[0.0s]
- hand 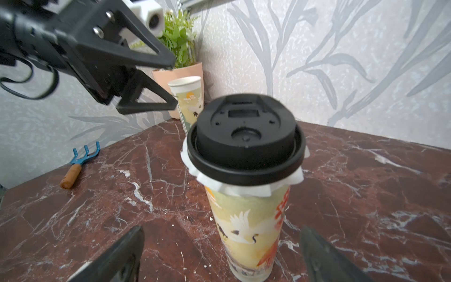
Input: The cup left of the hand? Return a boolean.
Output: True
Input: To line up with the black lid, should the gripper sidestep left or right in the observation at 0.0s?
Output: right
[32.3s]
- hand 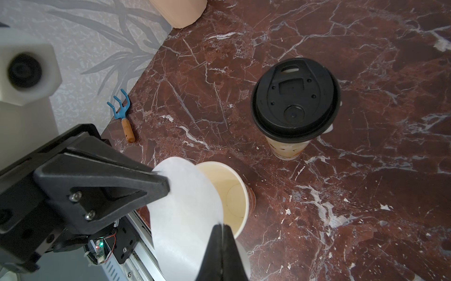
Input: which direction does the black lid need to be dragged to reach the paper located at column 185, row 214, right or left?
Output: left
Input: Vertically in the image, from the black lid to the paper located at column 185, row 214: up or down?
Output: down
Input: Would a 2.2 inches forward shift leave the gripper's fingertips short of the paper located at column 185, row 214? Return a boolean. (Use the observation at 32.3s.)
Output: False
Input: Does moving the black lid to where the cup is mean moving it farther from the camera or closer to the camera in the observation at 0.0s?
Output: farther
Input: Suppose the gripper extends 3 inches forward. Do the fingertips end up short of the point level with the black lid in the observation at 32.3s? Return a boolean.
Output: True
